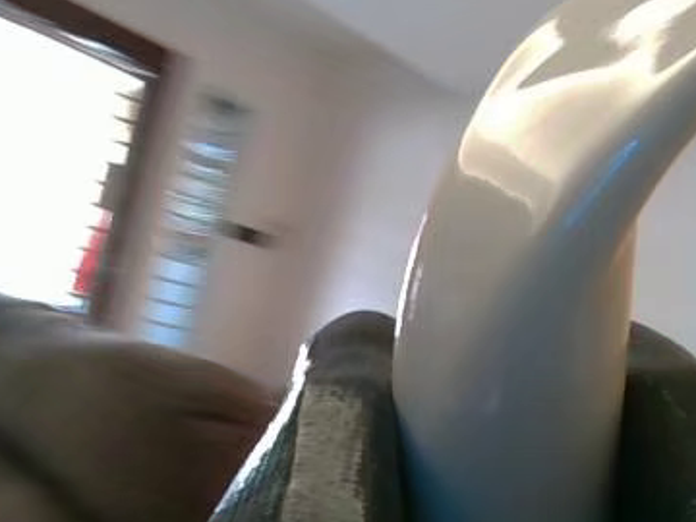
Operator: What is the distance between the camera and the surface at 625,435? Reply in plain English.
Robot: 6.7cm from the camera.
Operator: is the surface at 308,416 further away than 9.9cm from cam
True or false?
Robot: False
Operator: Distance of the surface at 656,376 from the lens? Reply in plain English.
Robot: 6.8cm from the camera.
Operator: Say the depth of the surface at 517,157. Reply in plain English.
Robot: Looks like 6.6cm.
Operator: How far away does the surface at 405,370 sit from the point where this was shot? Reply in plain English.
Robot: The surface at 405,370 sits about 6.8cm away.
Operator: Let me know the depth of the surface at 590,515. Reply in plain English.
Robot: Its depth is about 6.6cm.
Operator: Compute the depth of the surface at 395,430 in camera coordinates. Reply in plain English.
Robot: About 6.8cm from the camera.
